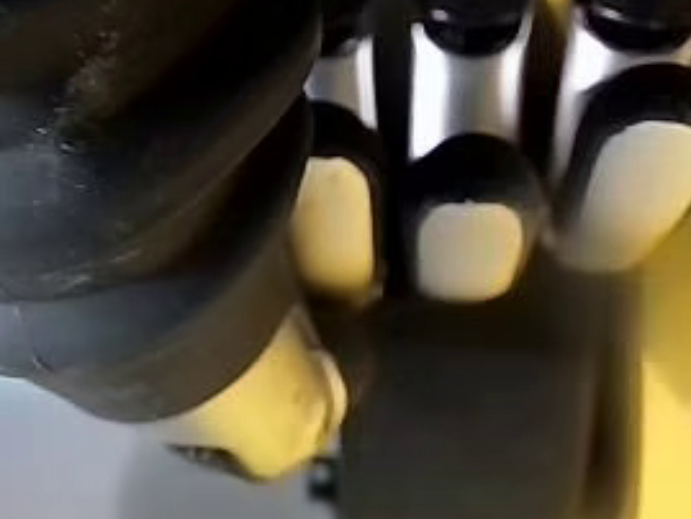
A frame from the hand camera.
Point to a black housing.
(466, 494)
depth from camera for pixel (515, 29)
approx. 0.113 meters
